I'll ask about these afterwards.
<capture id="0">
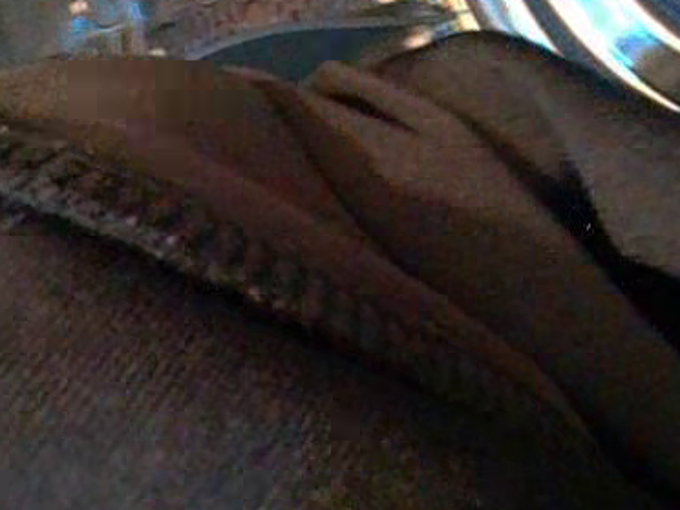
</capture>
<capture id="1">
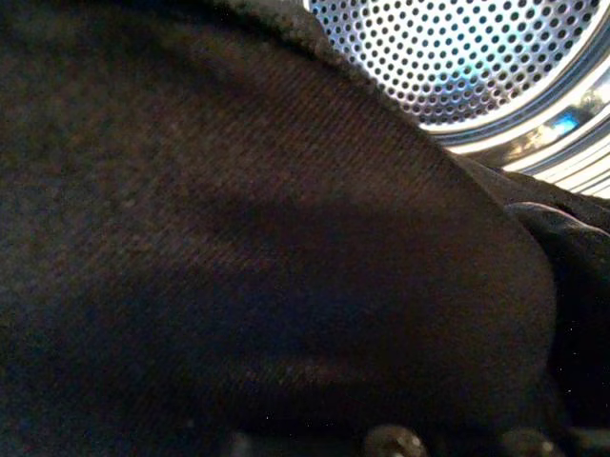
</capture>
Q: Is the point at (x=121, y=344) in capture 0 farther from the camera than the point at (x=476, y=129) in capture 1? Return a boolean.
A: False
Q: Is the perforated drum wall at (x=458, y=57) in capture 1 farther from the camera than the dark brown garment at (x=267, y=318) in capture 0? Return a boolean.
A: True
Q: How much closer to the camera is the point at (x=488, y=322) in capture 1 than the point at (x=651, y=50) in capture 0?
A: 40.6 centimeters
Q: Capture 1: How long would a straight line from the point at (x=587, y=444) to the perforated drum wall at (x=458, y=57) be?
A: Approximately 45.3 centimeters
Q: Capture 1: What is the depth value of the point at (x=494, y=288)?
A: Approximately 6.9 centimeters
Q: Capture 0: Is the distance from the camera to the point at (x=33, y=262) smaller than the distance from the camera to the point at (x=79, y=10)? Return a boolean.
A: True
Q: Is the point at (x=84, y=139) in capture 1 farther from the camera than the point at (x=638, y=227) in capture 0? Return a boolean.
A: False
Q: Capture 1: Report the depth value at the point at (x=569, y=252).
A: Approximately 7.1 centimeters
